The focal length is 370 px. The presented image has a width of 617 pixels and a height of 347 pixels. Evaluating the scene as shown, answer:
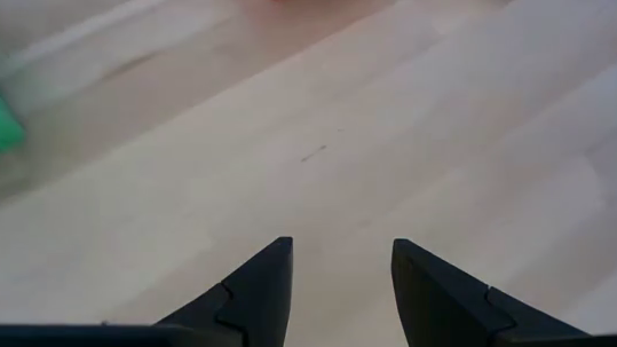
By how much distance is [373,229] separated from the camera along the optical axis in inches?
10.82

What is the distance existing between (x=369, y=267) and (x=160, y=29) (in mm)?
234

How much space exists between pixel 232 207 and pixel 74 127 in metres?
0.123

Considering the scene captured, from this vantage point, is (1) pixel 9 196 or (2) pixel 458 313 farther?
(1) pixel 9 196

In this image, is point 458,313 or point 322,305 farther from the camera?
point 322,305

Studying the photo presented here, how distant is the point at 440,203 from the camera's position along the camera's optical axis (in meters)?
0.286

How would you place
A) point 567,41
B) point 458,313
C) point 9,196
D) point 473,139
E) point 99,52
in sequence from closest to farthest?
point 458,313 < point 9,196 < point 99,52 < point 473,139 < point 567,41

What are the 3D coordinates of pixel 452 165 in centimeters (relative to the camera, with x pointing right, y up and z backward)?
(11.4, 0.6, -29.2)

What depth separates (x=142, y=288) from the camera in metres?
0.245

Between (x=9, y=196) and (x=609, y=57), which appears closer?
(x=9, y=196)

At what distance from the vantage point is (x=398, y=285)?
0.097 m

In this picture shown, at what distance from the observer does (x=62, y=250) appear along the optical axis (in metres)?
0.242

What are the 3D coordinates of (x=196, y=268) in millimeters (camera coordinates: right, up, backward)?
(-77, -66, -252)

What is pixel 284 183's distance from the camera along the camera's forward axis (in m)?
0.271

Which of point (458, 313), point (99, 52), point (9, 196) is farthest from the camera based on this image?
point (99, 52)

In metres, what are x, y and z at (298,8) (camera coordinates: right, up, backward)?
(-0.008, 0.130, -0.297)

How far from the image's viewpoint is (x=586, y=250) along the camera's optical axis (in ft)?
0.973

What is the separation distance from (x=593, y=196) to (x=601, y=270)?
6.1cm

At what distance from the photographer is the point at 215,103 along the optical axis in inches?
10.79

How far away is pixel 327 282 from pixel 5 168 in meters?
0.233

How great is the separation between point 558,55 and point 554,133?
0.233 ft

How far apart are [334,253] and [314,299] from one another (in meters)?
0.036

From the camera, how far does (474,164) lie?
0.295m
